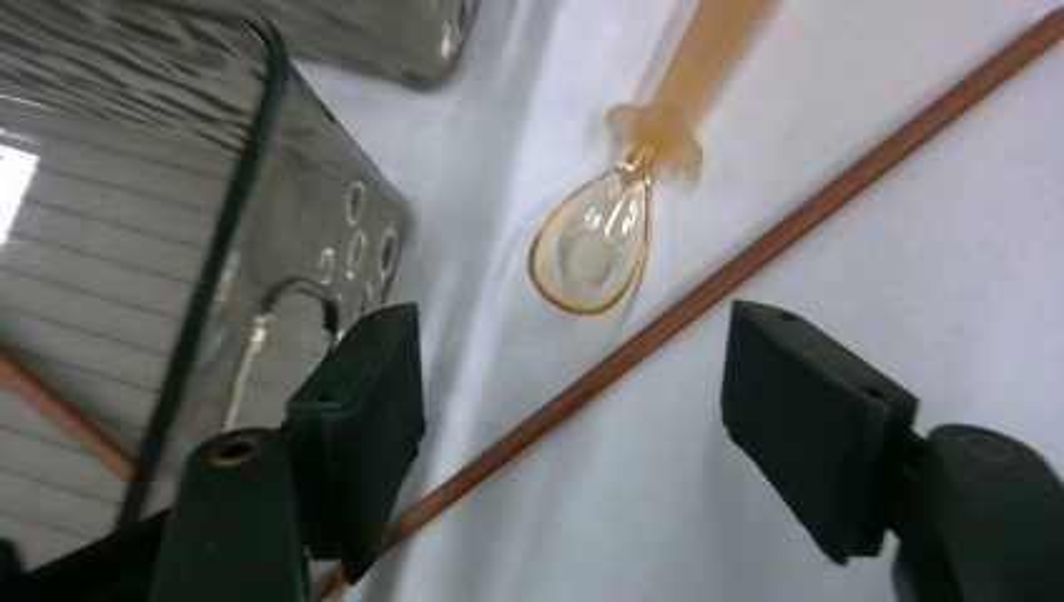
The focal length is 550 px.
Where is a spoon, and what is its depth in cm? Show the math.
Location: (588, 244)
Opposite edges: (607, 125), (689, 169)
Size in the image = √((689 - 607)² + (169 - 125)²) = 93 px
True size ≈ 2.5 cm
Depth = focal length × true size / size in the image = 550 × 2.5 / 93 = 14.8 cm
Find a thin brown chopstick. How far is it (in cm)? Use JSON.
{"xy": [1035, 41], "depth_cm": 14.8}
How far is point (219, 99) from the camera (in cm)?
11.2
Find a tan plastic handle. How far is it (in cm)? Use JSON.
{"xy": [651, 124], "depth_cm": 14.1}
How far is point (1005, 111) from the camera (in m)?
0.15
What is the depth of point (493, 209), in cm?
15.2
